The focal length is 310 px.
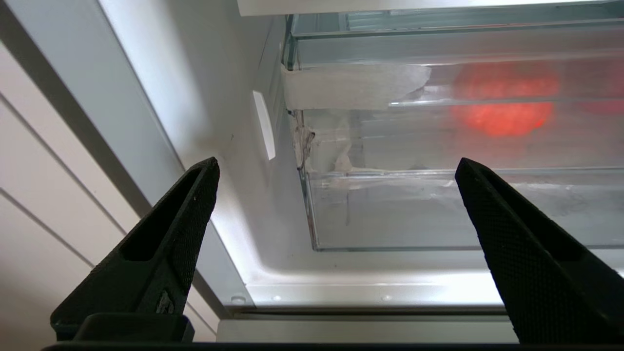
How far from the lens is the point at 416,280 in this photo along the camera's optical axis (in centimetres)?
23.0

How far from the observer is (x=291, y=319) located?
0.25 m

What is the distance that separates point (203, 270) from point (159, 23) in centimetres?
17.0

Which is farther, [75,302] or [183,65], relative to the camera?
[183,65]

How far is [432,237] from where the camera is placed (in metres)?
0.23

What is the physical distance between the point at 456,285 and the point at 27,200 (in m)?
0.29

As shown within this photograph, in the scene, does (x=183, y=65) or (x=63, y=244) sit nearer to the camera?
(x=183, y=65)

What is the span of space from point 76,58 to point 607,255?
32.6 cm

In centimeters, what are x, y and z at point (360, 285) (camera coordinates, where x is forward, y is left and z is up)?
(23.8, -3.6, -8.3)

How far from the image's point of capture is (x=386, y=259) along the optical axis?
0.23 m

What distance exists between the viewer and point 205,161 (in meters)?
0.14

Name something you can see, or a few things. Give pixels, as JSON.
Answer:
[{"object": "fridge drawer", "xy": [439, 214]}]

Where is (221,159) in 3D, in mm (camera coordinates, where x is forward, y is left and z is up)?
(156, 45, 8)

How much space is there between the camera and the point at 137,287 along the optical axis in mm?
76

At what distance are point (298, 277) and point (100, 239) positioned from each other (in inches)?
5.78

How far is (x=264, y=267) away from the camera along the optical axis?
0.746 feet

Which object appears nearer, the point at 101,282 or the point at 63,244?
the point at 101,282

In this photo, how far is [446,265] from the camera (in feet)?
0.73
